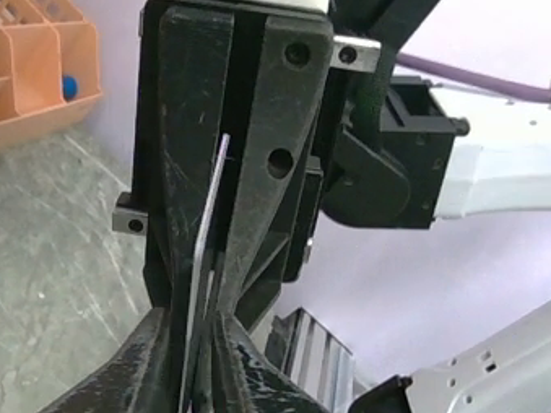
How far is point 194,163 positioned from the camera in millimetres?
195

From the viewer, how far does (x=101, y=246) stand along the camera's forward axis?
0.582 metres

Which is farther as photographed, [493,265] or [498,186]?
[493,265]

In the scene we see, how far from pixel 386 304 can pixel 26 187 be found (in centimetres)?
45.1

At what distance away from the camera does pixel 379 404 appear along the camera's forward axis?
0.502 m

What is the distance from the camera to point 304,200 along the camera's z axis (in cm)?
23.2

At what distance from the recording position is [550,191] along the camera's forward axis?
34.1cm

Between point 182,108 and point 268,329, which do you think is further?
point 268,329

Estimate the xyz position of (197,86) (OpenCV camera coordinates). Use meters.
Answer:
(-0.024, -0.036, 0.196)

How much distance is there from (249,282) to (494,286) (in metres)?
0.619

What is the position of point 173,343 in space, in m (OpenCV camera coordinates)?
(-0.030, 0.040, 0.181)

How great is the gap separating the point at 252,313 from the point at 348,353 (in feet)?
2.017

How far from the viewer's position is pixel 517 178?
331 mm

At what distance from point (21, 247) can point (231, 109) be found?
1.176ft

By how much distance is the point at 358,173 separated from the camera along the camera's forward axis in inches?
11.76

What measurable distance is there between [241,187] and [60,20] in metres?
0.589

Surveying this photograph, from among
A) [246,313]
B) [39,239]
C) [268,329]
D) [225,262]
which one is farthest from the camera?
[268,329]

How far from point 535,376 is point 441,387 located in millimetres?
66

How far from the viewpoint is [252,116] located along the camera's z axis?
0.198m

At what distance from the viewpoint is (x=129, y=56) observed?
2.347ft

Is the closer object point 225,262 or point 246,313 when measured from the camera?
point 225,262

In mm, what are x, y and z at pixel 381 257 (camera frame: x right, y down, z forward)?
(123, 61, 767)

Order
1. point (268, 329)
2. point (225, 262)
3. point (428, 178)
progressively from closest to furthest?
point (225, 262) < point (428, 178) < point (268, 329)
